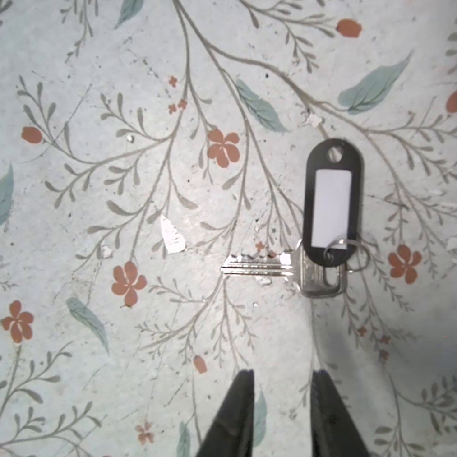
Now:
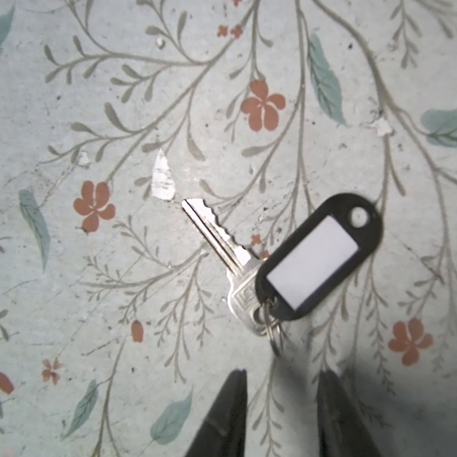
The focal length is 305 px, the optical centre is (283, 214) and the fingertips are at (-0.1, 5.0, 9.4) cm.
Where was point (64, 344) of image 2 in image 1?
[147, 405]
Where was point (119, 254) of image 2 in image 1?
[162, 310]
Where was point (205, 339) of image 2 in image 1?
[254, 343]
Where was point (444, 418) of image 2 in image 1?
out of view
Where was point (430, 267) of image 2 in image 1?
[393, 201]
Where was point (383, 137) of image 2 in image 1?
[318, 127]
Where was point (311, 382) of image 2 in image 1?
[347, 334]
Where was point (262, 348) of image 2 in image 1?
[300, 326]
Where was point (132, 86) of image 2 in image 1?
[122, 179]
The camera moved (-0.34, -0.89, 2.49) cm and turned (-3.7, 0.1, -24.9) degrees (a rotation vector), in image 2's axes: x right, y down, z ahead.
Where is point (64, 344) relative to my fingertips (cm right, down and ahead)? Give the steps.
Same point in image 1: (147, 405)
Lens distortion: small, but non-square pixels can throw off triangulation
Depth ≈ 12.5 cm
Right of the camera ≈ -9.0 cm
Down from the camera ≈ 5.0 cm
From the fingertips = (right, down, depth) − fingertips = (-9.0, 5.0, 12.5) − (-0.1, 5.0, 9.4) = (-8.9, 0.0, 3.1) cm
Between the fingers? no
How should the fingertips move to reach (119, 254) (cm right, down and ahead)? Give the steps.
Same point in image 1: (162, 310)
Lens distortion: small, but non-square pixels can throw off triangulation
Depth ≈ 11.7 cm
Right of the camera = (x − centre x) × depth ÷ focal length = (119 − 283) × 11.7 ÷ 305 = -6.3 cm
Down from the camera = (y − centre y) × depth ÷ focal length = (254 − 214) × 11.7 ÷ 305 = 1.5 cm
From the fingertips = (right, down, depth) − fingertips = (-6.3, 1.5, 11.7) − (-0.1, 5.0, 9.4) = (-6.2, -3.5, 2.3) cm
Between the fingers? no
